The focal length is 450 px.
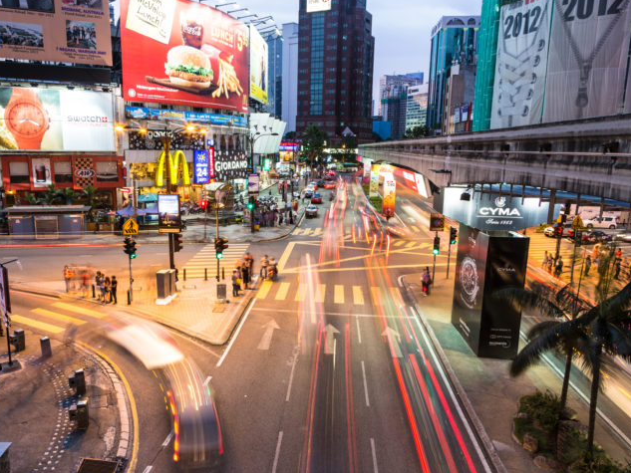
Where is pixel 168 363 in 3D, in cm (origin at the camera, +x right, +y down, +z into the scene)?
(-582, 506, 1729)

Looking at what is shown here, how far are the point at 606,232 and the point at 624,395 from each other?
3202cm

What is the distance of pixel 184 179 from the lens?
5442cm

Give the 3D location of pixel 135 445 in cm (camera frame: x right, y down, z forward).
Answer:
(-513, 595, 1232)

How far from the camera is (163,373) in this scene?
54.2ft

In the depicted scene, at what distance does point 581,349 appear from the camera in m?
11.2

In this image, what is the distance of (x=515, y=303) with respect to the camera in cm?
1288

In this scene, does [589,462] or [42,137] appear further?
[42,137]

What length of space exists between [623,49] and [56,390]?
41360mm

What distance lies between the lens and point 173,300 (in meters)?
24.8

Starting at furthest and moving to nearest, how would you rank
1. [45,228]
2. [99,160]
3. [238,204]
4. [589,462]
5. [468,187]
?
[238,204]
[99,160]
[45,228]
[468,187]
[589,462]

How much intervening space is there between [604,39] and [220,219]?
39.5m

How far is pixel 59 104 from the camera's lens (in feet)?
162

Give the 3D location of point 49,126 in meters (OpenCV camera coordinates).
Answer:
(-30.20, -12.43, 49.19)

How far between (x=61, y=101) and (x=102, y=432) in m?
48.0

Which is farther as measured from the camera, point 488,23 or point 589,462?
point 488,23

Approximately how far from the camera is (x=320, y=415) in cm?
1415

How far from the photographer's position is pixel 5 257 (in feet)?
111

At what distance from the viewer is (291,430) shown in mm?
13302

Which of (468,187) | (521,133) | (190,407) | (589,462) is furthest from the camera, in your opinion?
(468,187)

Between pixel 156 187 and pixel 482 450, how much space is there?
55764 mm

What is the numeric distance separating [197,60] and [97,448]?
5792 centimetres
